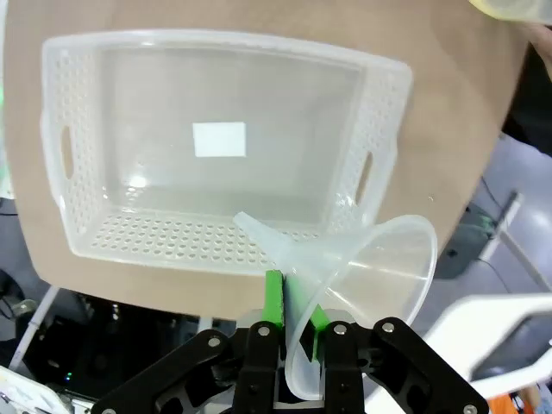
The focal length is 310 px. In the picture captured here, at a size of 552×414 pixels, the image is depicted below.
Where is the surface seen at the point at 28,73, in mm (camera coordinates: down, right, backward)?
(-153, -276, -241)

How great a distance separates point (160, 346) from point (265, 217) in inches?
56.88

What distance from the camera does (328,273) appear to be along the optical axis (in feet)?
0.368

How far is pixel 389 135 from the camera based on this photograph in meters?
0.236

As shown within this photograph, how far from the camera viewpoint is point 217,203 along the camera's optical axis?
345 mm

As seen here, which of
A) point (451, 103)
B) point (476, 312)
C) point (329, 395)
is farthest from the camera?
point (476, 312)

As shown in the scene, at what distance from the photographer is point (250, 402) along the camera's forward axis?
7.3 centimetres

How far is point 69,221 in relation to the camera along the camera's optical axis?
257 mm

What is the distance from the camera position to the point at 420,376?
0.079m

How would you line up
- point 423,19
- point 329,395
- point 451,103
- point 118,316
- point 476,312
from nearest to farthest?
1. point 329,395
2. point 423,19
3. point 451,103
4. point 476,312
5. point 118,316

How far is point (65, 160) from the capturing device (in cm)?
30.1

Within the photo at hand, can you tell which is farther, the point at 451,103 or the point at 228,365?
the point at 451,103

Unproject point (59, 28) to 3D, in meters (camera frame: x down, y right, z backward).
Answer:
(-0.188, -0.224, -0.222)

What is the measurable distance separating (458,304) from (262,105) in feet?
1.655

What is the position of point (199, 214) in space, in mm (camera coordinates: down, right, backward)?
(3, -89, -351)

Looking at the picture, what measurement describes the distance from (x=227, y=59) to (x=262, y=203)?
6.26 inches

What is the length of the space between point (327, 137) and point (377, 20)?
0.130 metres

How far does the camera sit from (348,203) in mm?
303

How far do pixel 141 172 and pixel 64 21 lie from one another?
19.3 cm

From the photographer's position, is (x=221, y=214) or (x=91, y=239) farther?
(x=221, y=214)

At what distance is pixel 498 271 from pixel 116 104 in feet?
7.359

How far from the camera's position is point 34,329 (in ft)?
3.624

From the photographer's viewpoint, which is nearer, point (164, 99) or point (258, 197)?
point (164, 99)
